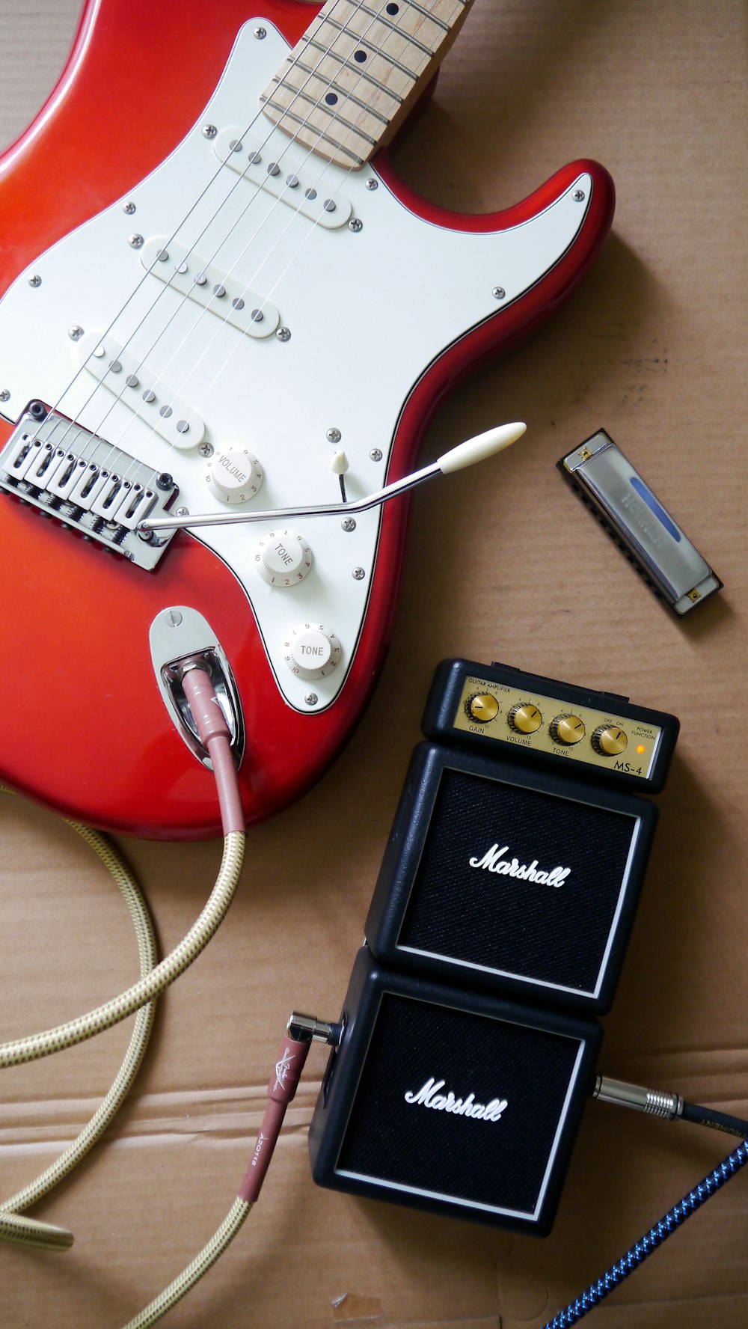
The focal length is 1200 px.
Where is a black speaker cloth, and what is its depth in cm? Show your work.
Pixel: (448, 1134)
Opposite edges: (355, 1097), (562, 1113)
Apparent span = sqrt((562 - 355)^2 + (1113 - 1097)^2) = 208 px
True span: about 9.2 cm
Depth = focal length * true span / apparent span = 1200 * 9.2 / 208 = 53.1 cm
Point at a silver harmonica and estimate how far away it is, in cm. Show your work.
Pixel: (639, 522)
Opposite edges: (580, 447), (700, 602)
Apparent span = sqrt((700 - 580)^2 + (602 - 447)^2) = 196 px
True span: about 10.2 cm
Depth = focal length * true span / apparent span = 1200 * 10.2 / 196 = 62.4 cm
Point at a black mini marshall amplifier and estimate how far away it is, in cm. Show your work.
Pixel: (493, 948)
Opposite edges: (421, 1207), (561, 685)
Apparent span = sqrt((561 - 421)^2 + (1207 - 685)^2) = 540 px
True span: about 23.9 cm
Depth = focal length * true span / apparent span = 1200 * 23.9 / 540 = 53.1 cm
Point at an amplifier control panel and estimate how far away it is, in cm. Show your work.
Pixel: (550, 722)
Opposite edges: (431, 693), (670, 751)
Apparent span = sqrt((670 - 431)^2 + (751 - 693)^2) = 246 px
True span: about 11.0 cm
Depth = focal length * true span / apparent span = 1200 * 11.0 / 246 = 53.7 cm
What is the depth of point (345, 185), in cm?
57.3
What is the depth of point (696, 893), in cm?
62.4
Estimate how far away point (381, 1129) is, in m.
0.53
